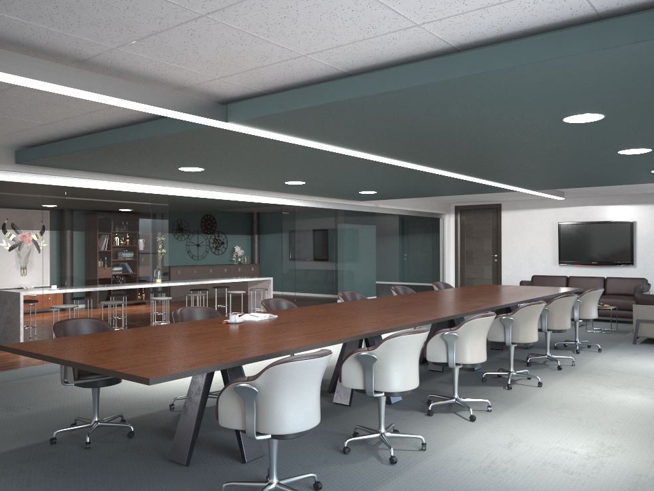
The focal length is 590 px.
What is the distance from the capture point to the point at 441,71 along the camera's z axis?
2.79m

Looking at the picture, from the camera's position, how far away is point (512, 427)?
404 cm

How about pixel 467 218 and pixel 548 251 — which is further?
pixel 467 218

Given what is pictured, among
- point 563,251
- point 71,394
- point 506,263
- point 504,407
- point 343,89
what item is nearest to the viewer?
point 343,89

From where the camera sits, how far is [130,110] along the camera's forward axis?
4053 millimetres

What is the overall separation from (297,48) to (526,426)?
2959 mm

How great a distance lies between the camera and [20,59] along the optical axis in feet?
8.84

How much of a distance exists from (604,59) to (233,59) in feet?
5.64

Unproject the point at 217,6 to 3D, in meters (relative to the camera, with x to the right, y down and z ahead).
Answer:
(-0.43, -0.94, 2.31)

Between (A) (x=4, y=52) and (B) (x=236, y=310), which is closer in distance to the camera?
(A) (x=4, y=52)

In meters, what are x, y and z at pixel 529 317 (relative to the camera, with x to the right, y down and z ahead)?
(1.77, 0.64, 5.15)

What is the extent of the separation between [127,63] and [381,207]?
25.7 feet

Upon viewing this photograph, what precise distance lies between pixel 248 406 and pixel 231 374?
2.81 ft

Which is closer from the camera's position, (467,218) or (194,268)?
(467,218)

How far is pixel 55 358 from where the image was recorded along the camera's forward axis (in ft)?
9.41

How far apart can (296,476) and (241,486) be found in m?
0.27

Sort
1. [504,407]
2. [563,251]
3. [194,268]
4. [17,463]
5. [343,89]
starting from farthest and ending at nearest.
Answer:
[194,268] → [563,251] → [504,407] → [17,463] → [343,89]

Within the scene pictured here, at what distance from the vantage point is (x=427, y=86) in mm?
2885

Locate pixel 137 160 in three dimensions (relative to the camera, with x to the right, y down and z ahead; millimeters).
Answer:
(-1709, -765, 5275)

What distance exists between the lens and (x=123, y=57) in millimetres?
2929

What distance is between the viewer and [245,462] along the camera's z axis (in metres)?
3.35

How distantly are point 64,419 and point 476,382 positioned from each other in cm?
347

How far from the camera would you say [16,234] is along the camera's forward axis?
18.3 feet
